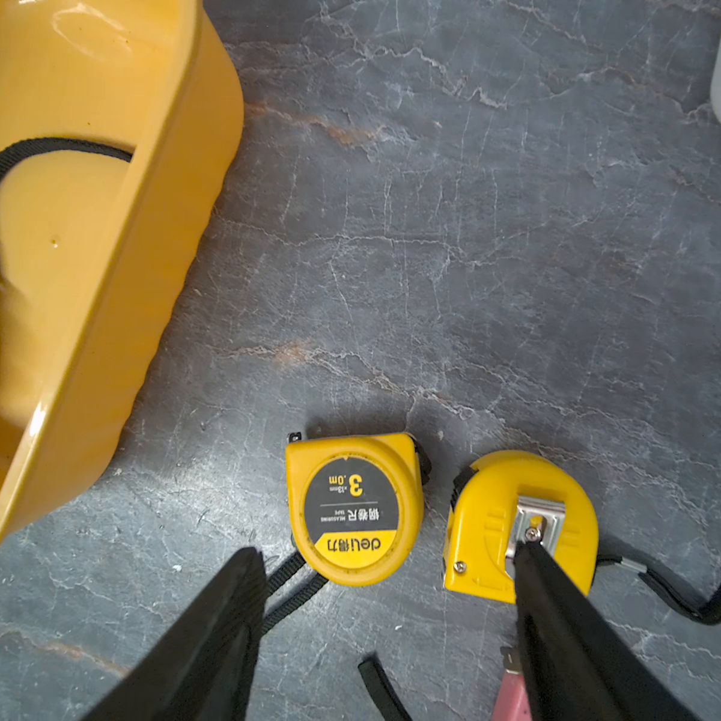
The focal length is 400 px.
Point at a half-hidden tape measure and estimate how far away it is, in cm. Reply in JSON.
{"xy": [516, 499], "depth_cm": 16.0}
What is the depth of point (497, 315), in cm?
18.5
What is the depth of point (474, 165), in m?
0.187
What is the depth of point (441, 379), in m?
0.187
